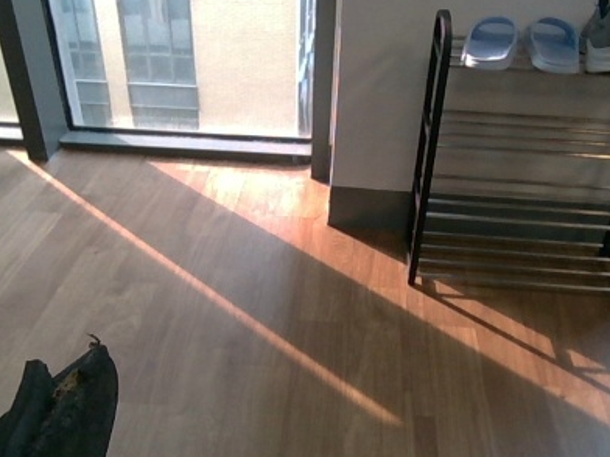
Can you tell how far point (131, 75) is from the camera?
(A) 175 cm (B) 341 cm
(A)
Kindly provide the distance between point (483, 364) and point (131, 75).
(A) 29 cm (B) 60 cm (C) 124 cm
(C)
Q: distance between point (574, 348) and point (340, 319)?
(A) 44 cm (B) 26 cm
(A)
Which of point (574, 348) and point (58, 101) is at the front, depth-wise?
(A) point (574, 348) (B) point (58, 101)
(A)
